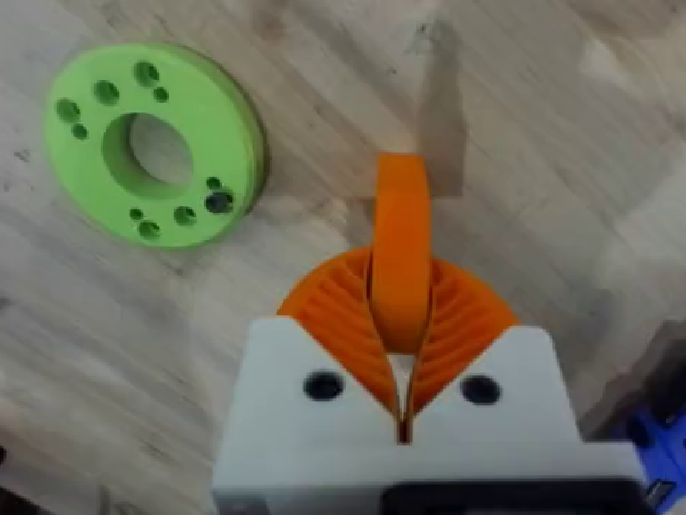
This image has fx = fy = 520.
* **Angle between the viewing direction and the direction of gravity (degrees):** 30
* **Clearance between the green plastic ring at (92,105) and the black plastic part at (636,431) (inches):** 8.6
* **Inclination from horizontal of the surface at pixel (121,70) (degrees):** 4
